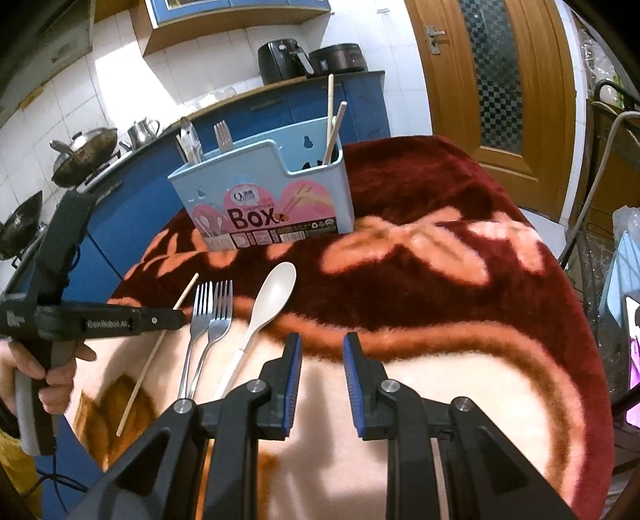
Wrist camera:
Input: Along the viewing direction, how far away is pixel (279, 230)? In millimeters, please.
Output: 248 mm
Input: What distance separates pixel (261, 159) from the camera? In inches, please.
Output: 7.6 in
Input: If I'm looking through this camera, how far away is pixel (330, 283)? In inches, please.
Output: 7.5 in
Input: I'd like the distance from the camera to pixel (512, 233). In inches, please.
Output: 6.8 in
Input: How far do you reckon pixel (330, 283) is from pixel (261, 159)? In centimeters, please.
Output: 12.4 cm
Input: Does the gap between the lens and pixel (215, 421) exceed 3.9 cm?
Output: yes
